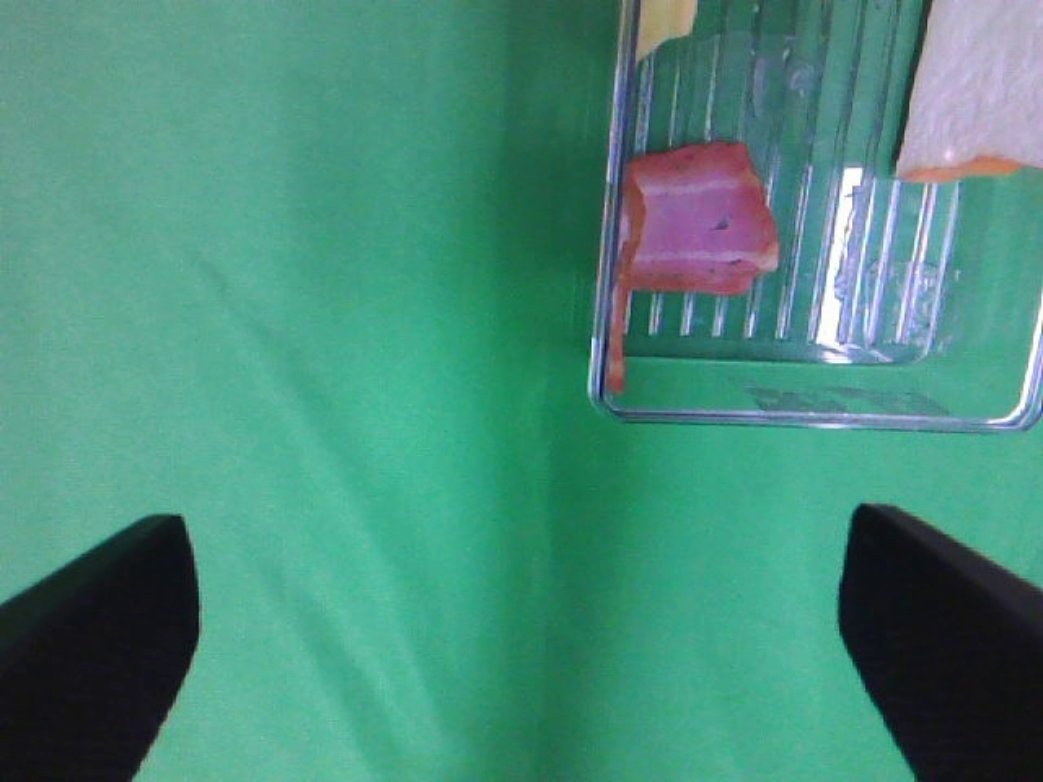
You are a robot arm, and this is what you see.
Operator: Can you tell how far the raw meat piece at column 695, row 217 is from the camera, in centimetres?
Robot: 26.4 cm.
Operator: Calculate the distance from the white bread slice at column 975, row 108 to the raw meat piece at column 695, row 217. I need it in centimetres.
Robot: 8.3 cm.
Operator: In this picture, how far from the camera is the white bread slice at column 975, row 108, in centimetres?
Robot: 23.1 cm.
